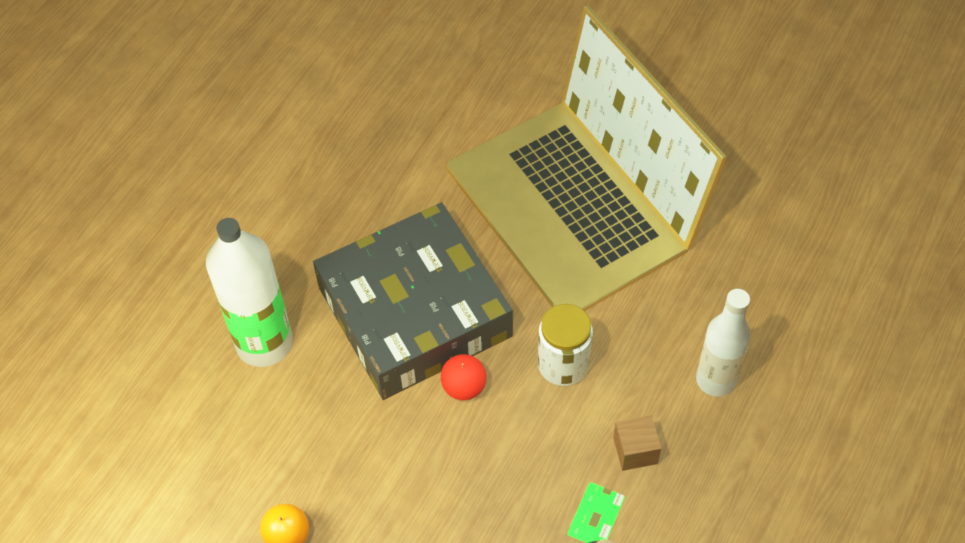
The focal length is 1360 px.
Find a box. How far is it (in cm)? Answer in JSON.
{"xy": [413, 299], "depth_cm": 200.5}
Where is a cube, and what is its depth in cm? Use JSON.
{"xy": [637, 443], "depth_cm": 190.7}
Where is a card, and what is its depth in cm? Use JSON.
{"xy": [595, 513], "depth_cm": 190.8}
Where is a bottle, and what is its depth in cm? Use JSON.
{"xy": [249, 295], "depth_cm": 187.0}
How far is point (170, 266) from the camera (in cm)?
214.0
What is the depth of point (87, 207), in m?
2.203
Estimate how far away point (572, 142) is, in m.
2.239
